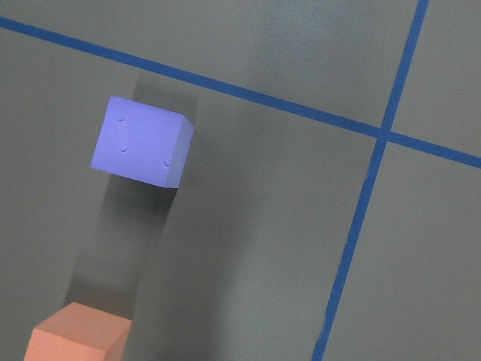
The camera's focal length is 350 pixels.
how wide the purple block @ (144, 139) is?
My estimate is 7.5 cm.
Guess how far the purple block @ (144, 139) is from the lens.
Somewhere near 27.5 cm.
